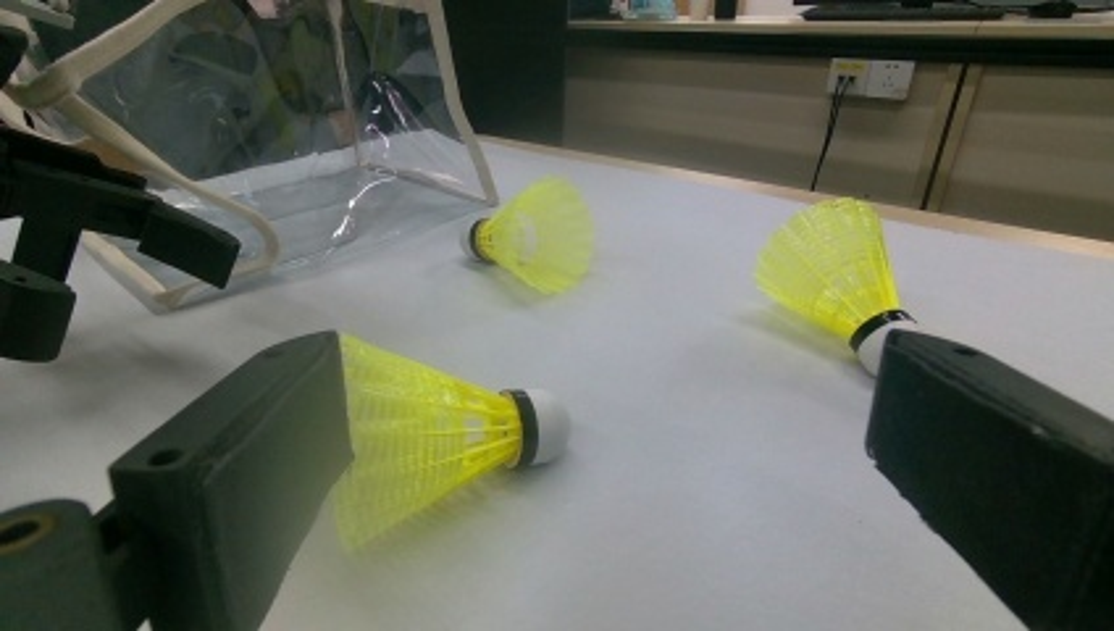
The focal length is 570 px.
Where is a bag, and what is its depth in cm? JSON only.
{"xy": [271, 103], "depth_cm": 35.3}
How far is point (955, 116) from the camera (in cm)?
121.7
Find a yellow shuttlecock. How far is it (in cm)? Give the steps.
Pixel: (821, 272)
Opposite edges: (813, 320), (882, 234)
Span in the image = sqrt((882 - 813)^2 + (320 - 234)^2) = 110 px
Actual span: about 4.9 cm
Depth = focal length * actual span / span in the image = 570 * 4.9 / 110 = 25.4 cm
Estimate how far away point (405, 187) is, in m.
0.501
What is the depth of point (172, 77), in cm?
29.1
